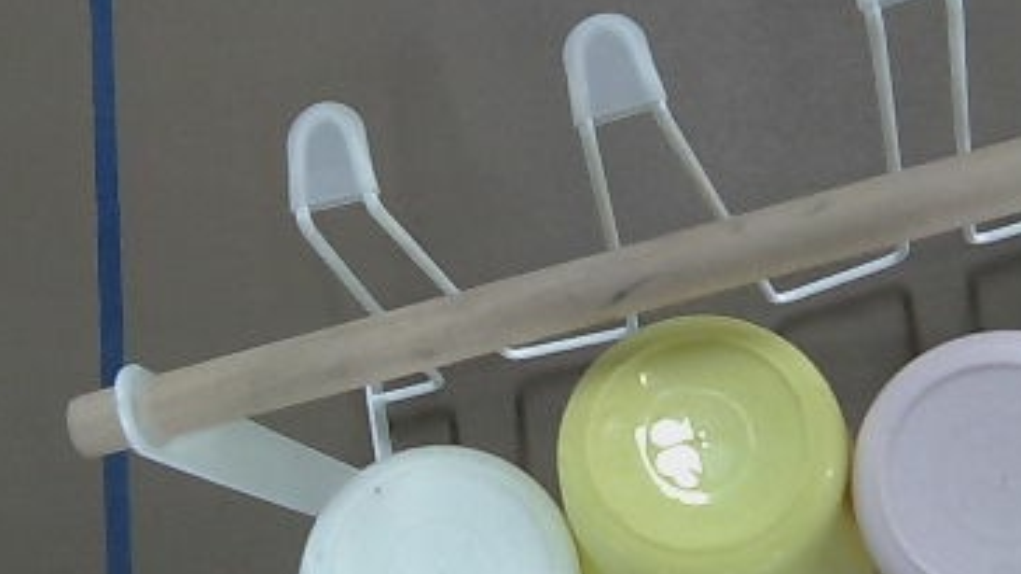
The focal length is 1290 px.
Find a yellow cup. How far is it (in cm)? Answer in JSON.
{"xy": [706, 452], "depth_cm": 24.9}
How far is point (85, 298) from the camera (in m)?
0.485
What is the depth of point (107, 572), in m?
0.452
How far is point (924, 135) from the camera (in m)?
0.421
